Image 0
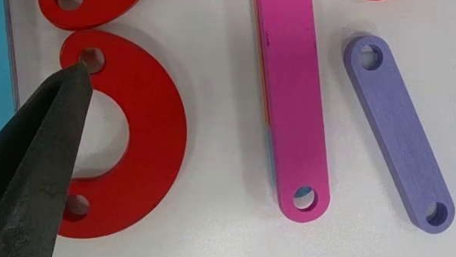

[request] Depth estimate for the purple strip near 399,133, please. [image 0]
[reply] 7.7 inches
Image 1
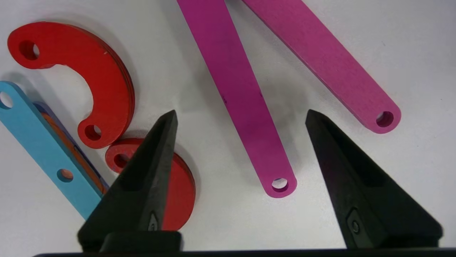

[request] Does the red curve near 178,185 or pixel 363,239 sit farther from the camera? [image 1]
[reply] the red curve near 178,185
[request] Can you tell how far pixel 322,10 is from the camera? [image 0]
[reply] 7.5 inches
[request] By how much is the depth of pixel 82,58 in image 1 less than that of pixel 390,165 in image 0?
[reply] 3.2 inches
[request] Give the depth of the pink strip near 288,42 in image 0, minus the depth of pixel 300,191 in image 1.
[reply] 1.3 inches
